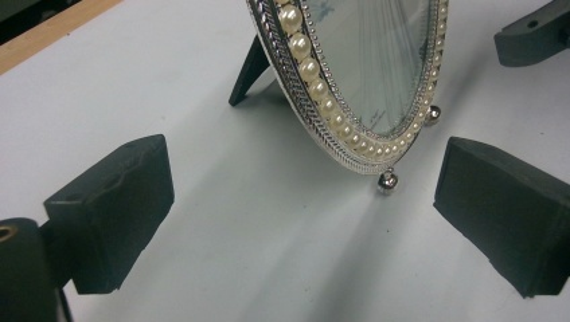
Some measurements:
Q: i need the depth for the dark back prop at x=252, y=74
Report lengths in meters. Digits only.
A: 0.191
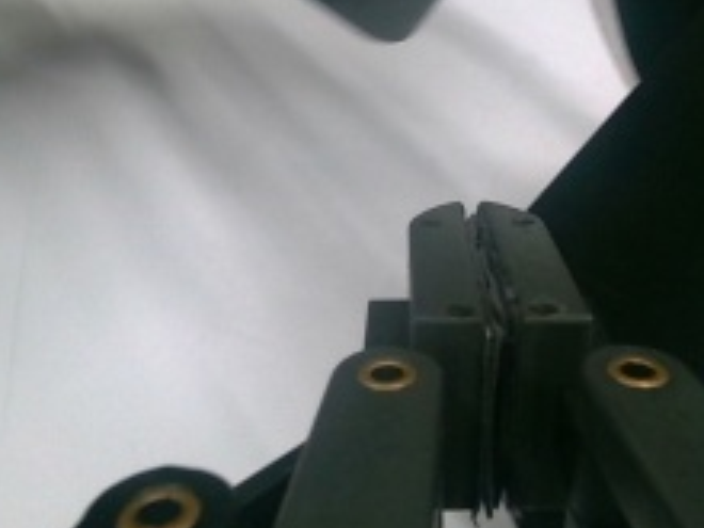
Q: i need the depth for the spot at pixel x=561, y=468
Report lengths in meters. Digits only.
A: 0.076
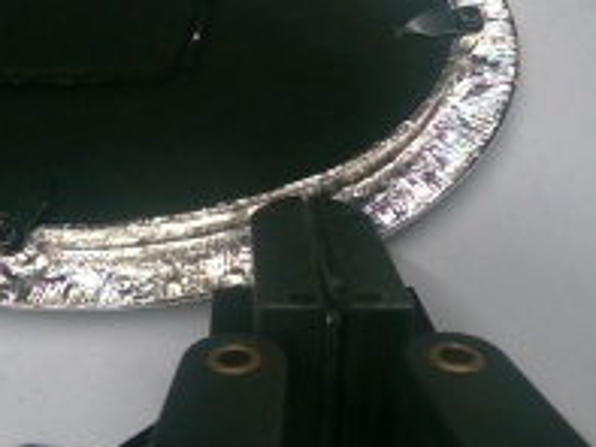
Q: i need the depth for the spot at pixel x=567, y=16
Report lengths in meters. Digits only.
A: 0.145
